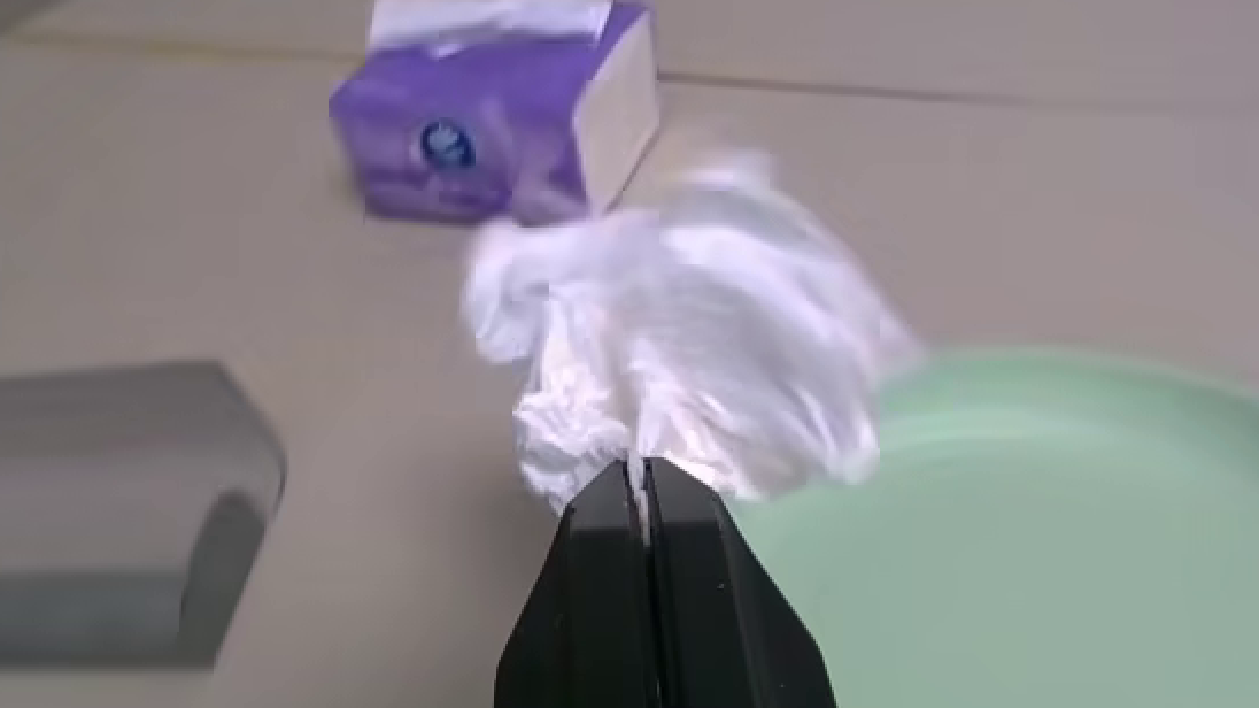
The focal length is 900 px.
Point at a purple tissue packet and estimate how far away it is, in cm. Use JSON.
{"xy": [522, 127], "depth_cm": 36.0}
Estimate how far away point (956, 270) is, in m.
0.33
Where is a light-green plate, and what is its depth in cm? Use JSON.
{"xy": [1062, 603], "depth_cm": 22.9}
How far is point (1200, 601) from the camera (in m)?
0.22
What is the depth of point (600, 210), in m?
0.39
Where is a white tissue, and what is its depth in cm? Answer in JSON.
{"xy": [435, 21], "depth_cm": 39.0}
